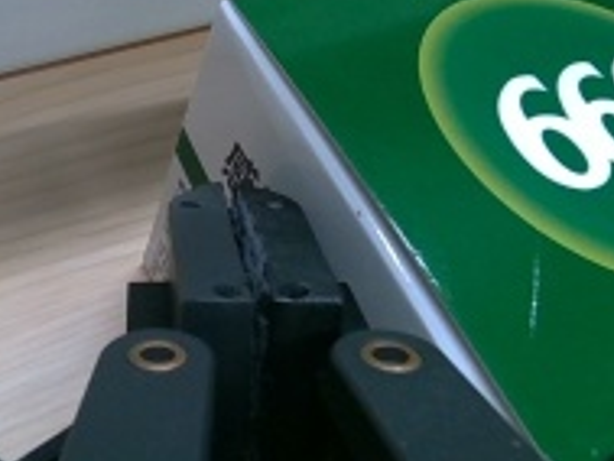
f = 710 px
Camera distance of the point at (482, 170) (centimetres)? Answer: Approximately 9.1 centimetres.
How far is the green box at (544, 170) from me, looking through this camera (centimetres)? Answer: Maybe 9.4 centimetres.
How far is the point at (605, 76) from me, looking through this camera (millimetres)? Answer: I'd estimate 106 millimetres.
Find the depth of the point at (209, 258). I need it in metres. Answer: The depth is 0.087 metres.
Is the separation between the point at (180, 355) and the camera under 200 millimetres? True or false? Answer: True.
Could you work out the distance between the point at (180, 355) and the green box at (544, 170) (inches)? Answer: Looks like 2.0 inches.
